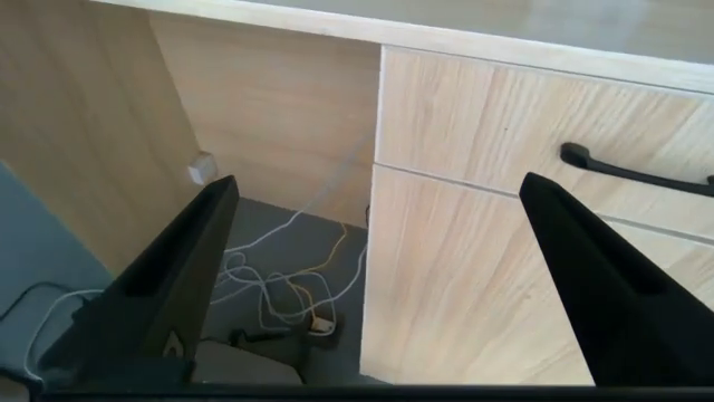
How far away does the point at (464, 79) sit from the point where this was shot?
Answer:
about 28.1 cm
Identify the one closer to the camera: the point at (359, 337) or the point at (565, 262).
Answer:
the point at (565, 262)
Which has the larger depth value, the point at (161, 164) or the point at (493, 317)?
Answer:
the point at (161, 164)
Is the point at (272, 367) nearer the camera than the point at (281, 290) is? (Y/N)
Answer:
Y
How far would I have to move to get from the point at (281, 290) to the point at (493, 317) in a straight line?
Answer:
about 80.5 cm
